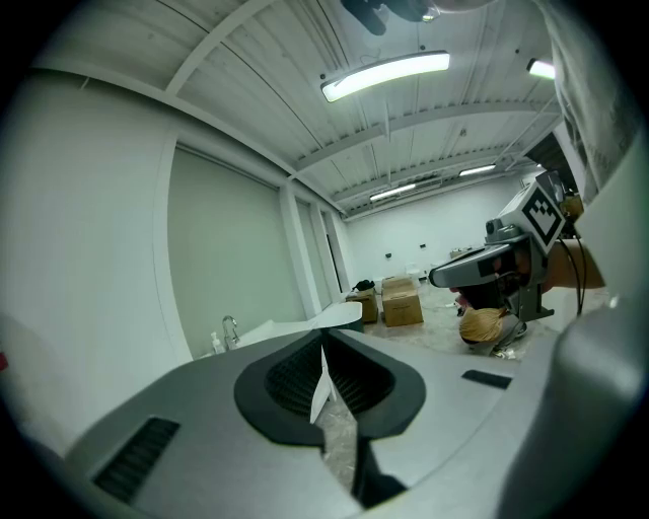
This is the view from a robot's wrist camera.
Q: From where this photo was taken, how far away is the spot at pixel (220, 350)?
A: 0.76 m
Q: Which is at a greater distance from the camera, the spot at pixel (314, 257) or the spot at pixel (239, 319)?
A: the spot at pixel (314, 257)
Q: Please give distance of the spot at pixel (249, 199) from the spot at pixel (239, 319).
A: 1.36 m
